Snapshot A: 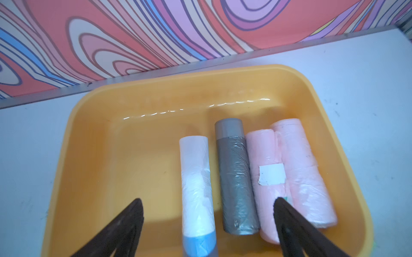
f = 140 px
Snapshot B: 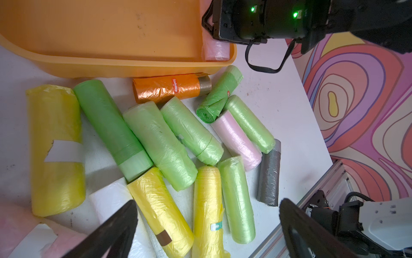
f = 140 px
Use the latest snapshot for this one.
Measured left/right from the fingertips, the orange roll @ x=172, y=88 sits 62 millimetres to the left.
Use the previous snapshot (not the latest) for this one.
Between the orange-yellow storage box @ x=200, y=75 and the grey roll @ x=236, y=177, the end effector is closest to the grey roll.
